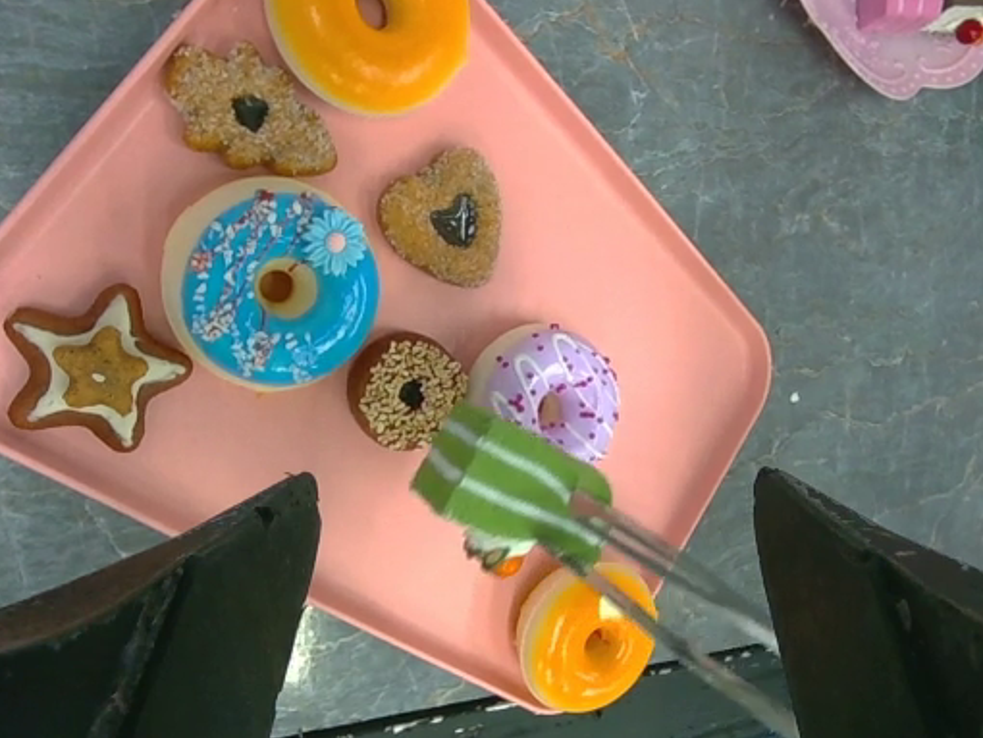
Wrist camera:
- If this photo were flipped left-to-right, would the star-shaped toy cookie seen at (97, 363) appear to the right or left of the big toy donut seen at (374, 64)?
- right
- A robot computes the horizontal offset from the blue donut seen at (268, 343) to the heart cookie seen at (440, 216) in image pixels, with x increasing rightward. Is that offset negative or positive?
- positive
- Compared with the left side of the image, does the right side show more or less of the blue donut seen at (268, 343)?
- less
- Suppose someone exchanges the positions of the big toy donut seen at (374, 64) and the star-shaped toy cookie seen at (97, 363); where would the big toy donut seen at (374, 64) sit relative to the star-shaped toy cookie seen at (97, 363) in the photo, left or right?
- left
